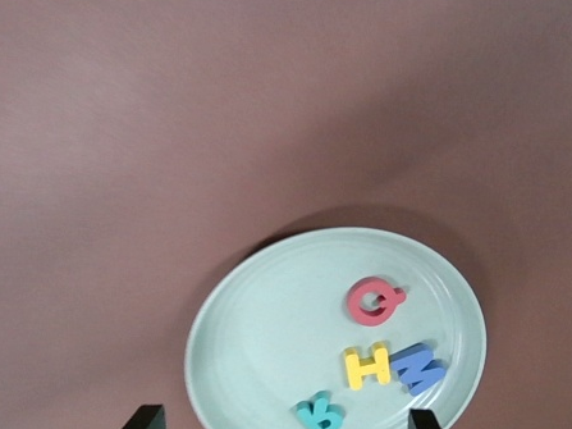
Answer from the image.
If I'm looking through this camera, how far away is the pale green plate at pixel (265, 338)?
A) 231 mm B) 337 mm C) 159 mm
B
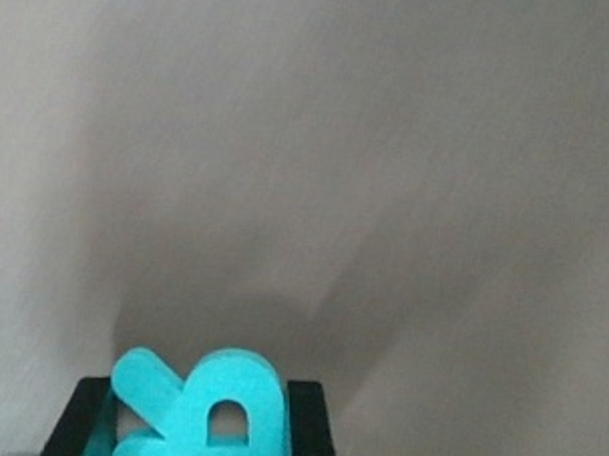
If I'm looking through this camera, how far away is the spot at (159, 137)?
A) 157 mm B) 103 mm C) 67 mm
A
